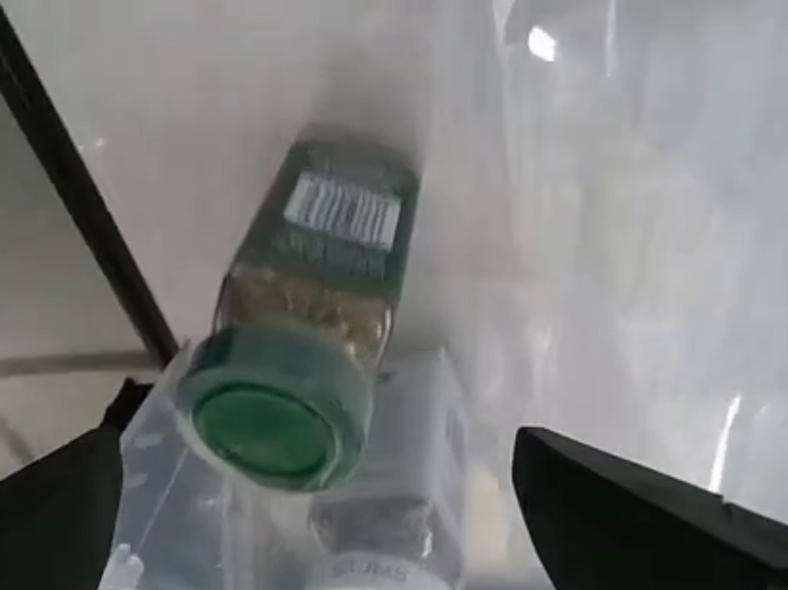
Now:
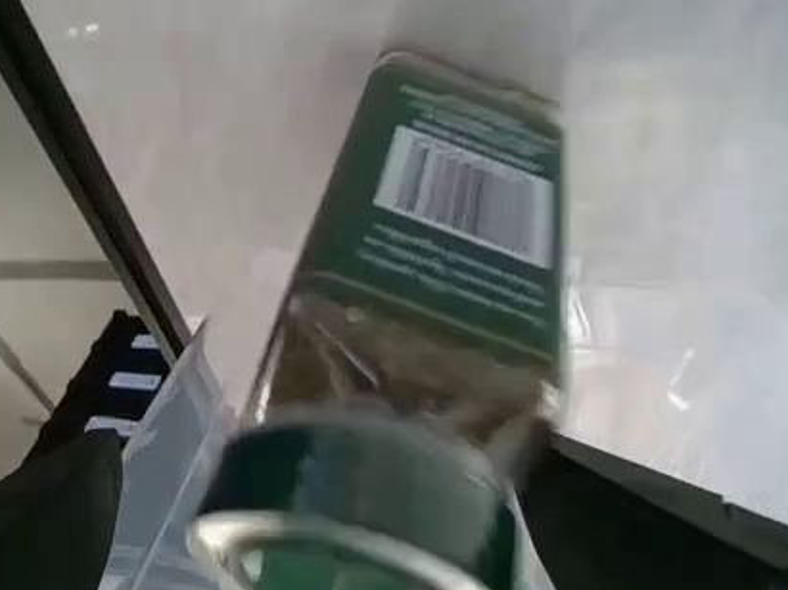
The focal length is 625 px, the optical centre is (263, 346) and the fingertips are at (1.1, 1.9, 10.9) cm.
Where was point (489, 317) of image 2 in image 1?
[350, 274]
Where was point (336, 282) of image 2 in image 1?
[258, 257]
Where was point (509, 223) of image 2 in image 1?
[368, 225]
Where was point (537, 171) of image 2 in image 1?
[391, 194]
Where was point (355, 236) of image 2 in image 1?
[271, 234]
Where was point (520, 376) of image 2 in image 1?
[373, 305]
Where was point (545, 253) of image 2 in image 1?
[391, 240]
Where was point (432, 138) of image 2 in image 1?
[323, 178]
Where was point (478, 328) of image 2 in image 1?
[343, 280]
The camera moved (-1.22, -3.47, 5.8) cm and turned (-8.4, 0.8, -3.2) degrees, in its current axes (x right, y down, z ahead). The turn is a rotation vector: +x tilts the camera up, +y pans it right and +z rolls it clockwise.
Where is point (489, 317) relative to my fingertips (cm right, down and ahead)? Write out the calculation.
Same point in image 1: (350, 274)
Lens distortion: small
With the camera's turn undone = (350, 274) rotated by (8.4, -0.8, 3.2) degrees = (350, 184)
Parallax in x = 350 - 489 = -139 px
Pixels from centre = 350 - 263 = 87 px
Depth = (focal length * move right - pixels from centre * move ahead) / parallax = (625 * (-1.22) - 87 * 5.8) / (-139) = (-762.5 - 504.6) / (-139) = -1267.1 / (-139) = 9.1 cm
Right of the camera = (x - centre x) * depth / focal length = (489 - 263) * 9.1 / 625 = 3.3 cm
Down from the camera = (y - centre y) * depth / focal length = (317 - 346) * 9.1 / 625 = -0.4 cm
From the fingertips = (right, down, depth) - fingertips = (3.3, -0.4, 9.1) - (1.1, 1.9, 10.9) = (2.2, -2.3, -1.8) cm
Between the fingers? no
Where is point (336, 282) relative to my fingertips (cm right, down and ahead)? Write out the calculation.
Same point in image 1: (258, 257)
Lens distortion: small
With the camera's turn undone = (258, 257) rotated by (8.4, -0.8, 3.2) degrees = (257, 160)
Parallax in y = 160 - 282 = -122 px
Pixels from centre = 160 - 346 = -186 px
Depth = (focal length * move down - pixels from centre * move ahead) / parallax = (625 * (-3.47) - (-186) * 5.8) / (-122) = (-2168.75 - (-1078.8)) / (-122) = -1089.95 / (-122) = 8.9 cm
Right of the camera = (x - centre x) * depth / focal length = (336 - 263) * 8.9 / 625 = 1.0 cm
Down from the camera = (y - centre y) * depth / focal length = (282 - 346) * 8.9 / 625 = -0.9 cm
From the fingertips = (right, down, depth) - fingertips = (1.0, -0.9, 8.9) - (1.1, 1.9, 10.9) = (-0.1, -2.8, -2.0) cm
Between the fingers? no
